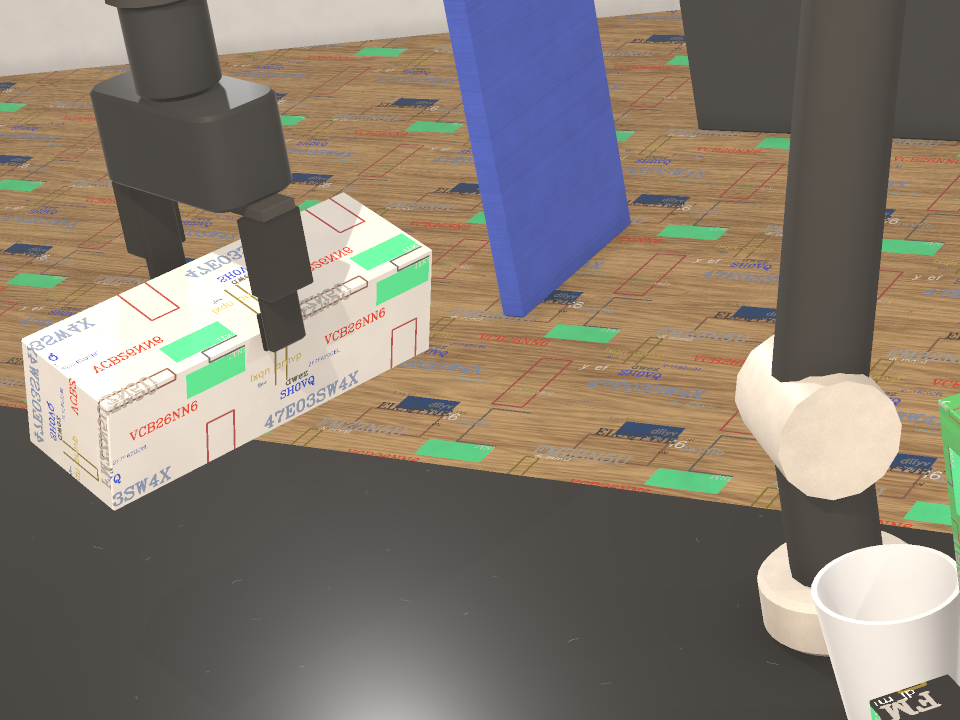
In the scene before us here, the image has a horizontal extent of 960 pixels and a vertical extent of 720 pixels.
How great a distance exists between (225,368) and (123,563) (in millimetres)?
453

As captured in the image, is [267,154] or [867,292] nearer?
[267,154]

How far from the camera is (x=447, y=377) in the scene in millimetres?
3564

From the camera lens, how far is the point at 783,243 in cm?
135.0

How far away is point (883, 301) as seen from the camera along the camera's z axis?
11.587 feet

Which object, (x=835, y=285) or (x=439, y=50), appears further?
(x=439, y=50)

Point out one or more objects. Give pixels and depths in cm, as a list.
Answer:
- box (207, 360): 123.6 cm

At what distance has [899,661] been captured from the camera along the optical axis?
127.0 cm

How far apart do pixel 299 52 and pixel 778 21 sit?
4.291ft

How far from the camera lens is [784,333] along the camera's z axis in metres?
1.36

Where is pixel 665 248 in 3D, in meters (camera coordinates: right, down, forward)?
(0.287, -0.173, 3.839)

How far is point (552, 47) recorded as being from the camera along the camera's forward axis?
369.5 cm

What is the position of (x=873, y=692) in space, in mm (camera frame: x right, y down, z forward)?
(204, 172, 1286)

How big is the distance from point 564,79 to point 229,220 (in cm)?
80.5

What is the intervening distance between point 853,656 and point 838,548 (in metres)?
0.13

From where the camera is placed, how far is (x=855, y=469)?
136.8 cm

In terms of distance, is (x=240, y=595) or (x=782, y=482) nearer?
(x=782, y=482)

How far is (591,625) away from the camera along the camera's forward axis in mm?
1491
